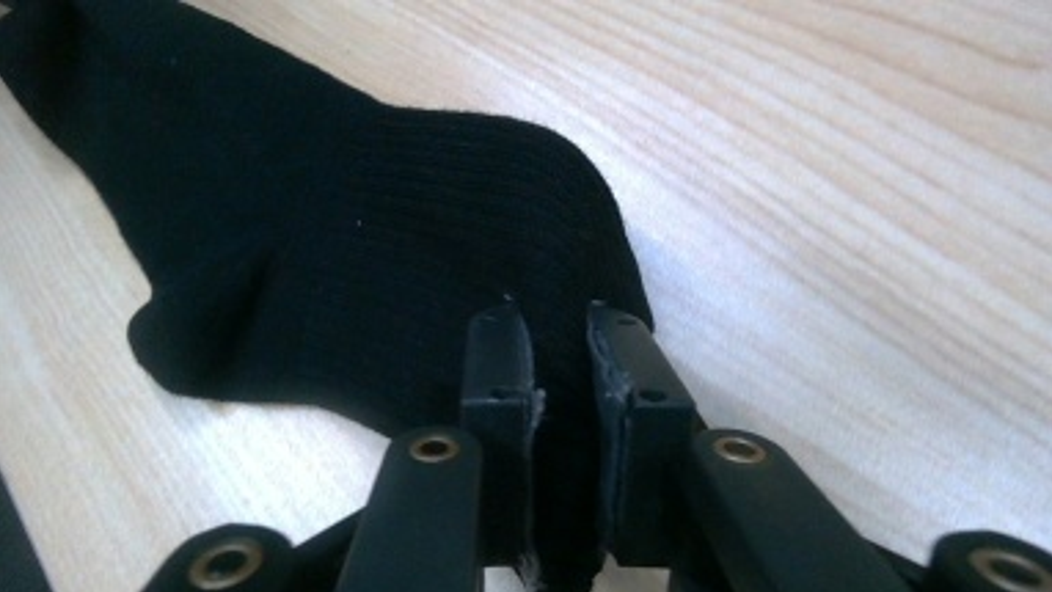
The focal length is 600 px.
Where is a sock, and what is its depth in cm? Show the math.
Position in the image: (337, 218)
Endpoints: (234, 401), (400, 109)
Span in pixels = √((400 - 234)² + (401 - 109)²) = 336 px
Real span ≈ 8.7 cm
Distance = focal length × real span / span in pixels = 600 × 8.7 / 336 = 15.5 cm
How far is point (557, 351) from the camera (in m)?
0.098
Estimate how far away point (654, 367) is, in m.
0.081
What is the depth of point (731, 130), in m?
0.156
